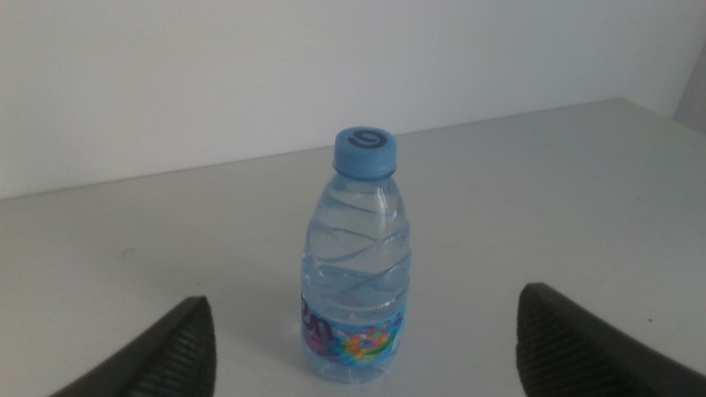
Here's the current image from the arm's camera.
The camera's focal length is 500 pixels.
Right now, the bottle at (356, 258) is fourteen centimetres from the gripper tips.
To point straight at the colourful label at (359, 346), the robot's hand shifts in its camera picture down.
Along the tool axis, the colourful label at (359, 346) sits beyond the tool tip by fourteen centimetres.
